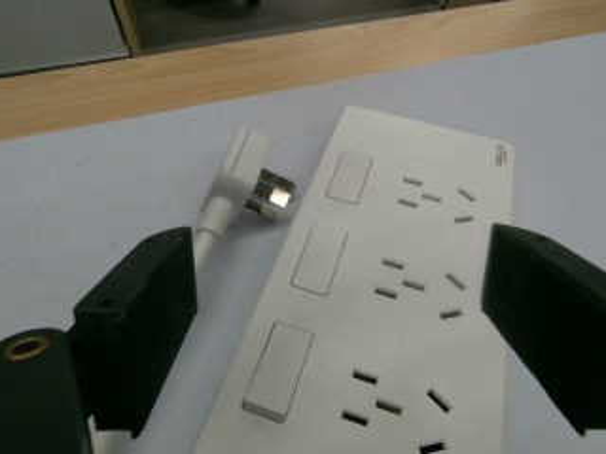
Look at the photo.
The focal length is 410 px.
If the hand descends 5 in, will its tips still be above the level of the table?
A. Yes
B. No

B. No

